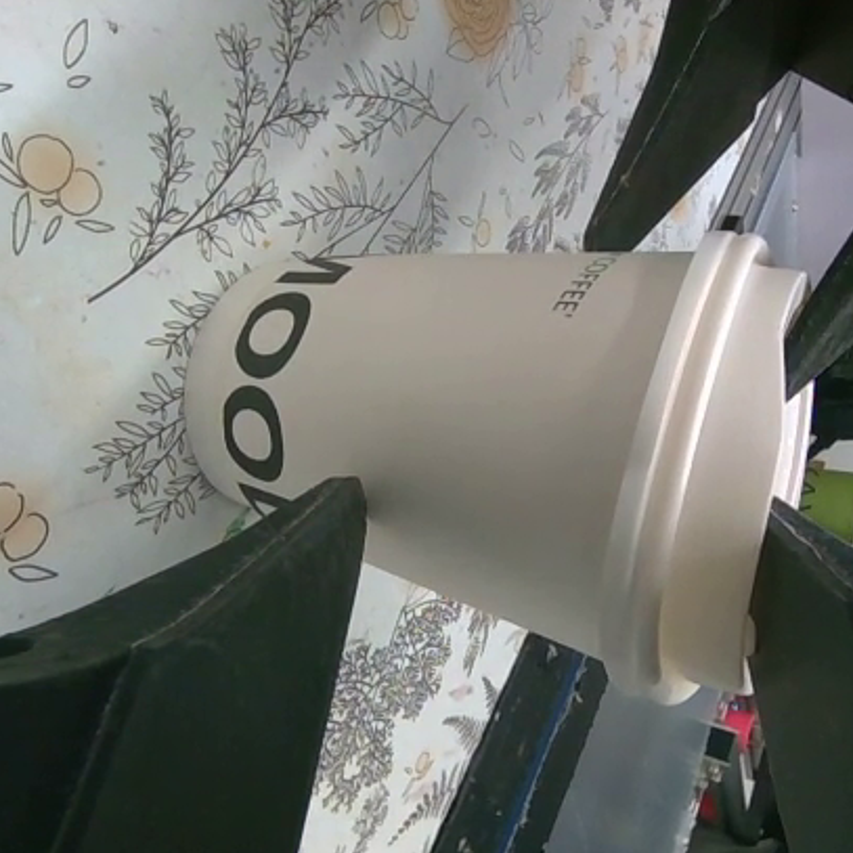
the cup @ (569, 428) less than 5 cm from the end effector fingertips Yes
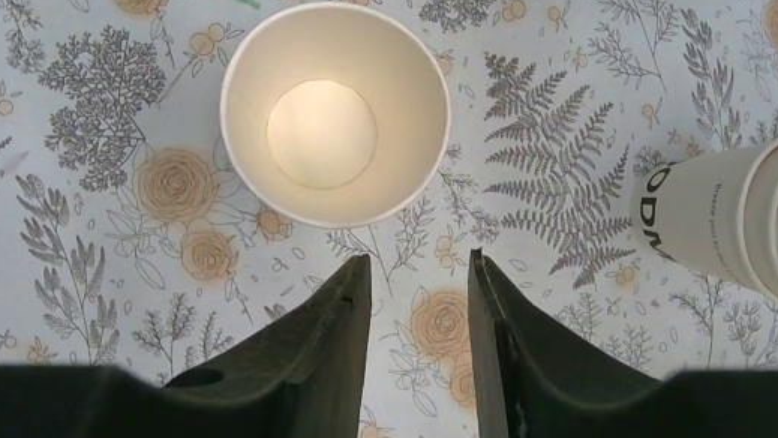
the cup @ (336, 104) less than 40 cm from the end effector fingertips Yes
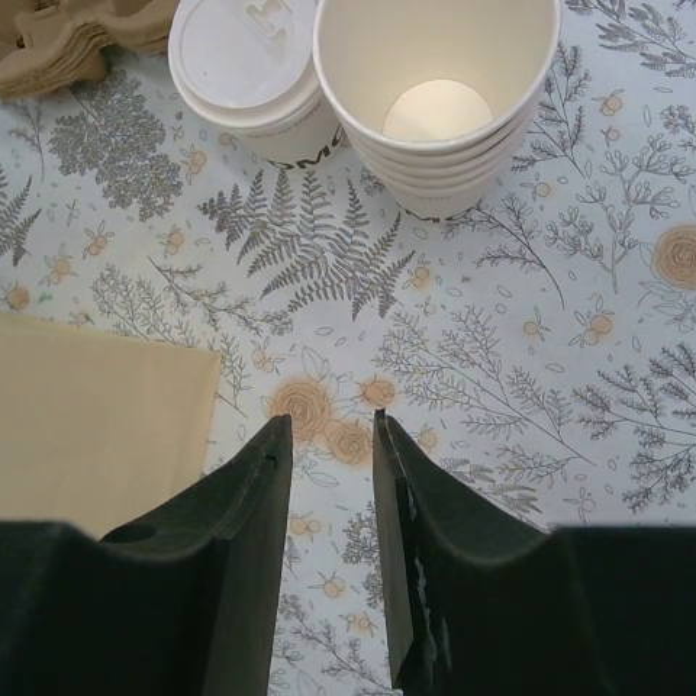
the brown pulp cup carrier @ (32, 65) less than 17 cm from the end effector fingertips No
